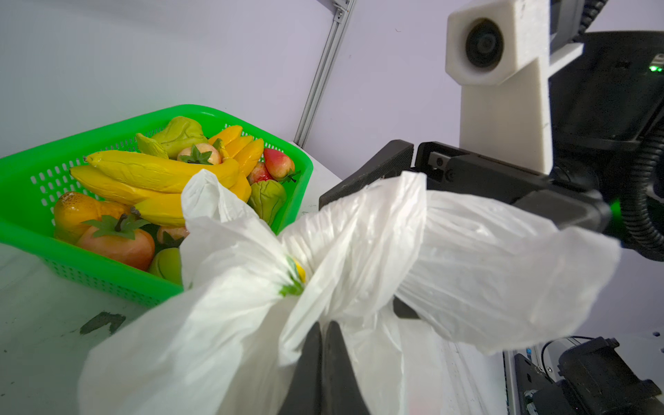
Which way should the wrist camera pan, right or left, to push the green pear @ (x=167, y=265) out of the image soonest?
right
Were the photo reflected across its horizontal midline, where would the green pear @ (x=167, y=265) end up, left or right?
left
